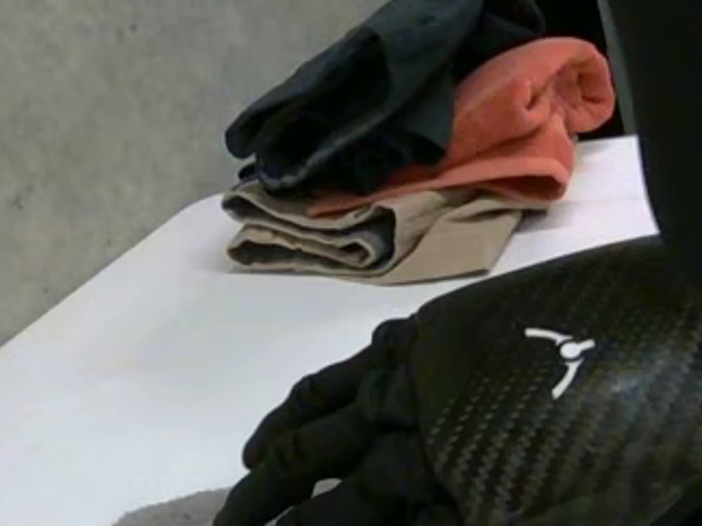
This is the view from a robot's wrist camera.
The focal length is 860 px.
depth to pixel 683,487: 18.5cm
viewer distance to pixel 646,259: 23.2cm
estimated depth of pixel 544,344: 21.8cm
distance camera to pixel 633,188: 63.0cm
pixel 653,287 depth estimate: 22.2cm
